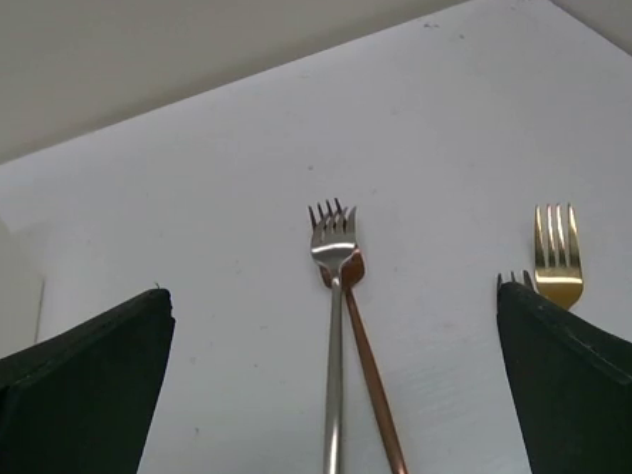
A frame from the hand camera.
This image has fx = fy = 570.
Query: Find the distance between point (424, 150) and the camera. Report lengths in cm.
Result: Looks like 39.9 centimetres.
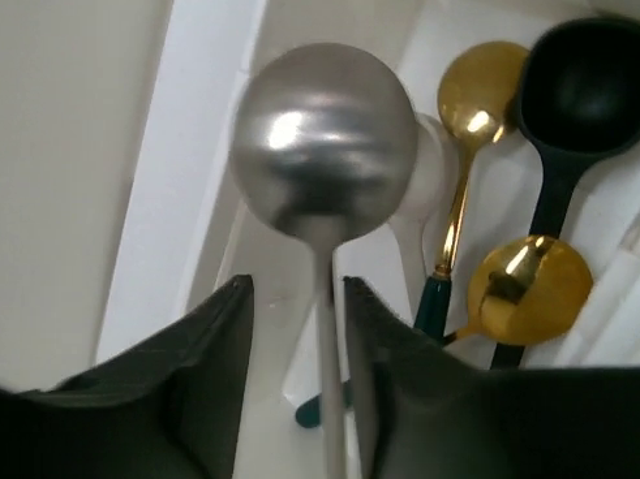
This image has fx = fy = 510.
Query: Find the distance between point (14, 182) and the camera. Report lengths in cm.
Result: Looks like 33.0 centimetres.
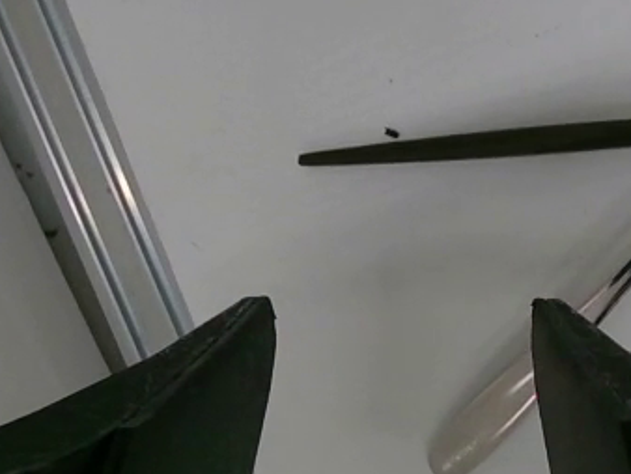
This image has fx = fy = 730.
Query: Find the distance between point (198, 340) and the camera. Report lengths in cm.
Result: Looks like 12.2 centimetres.
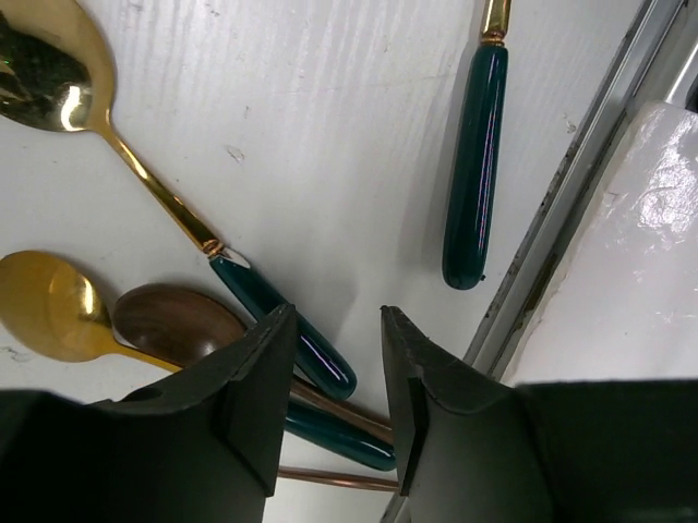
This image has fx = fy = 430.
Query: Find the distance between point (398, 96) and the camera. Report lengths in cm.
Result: Looks like 14.1 centimetres.
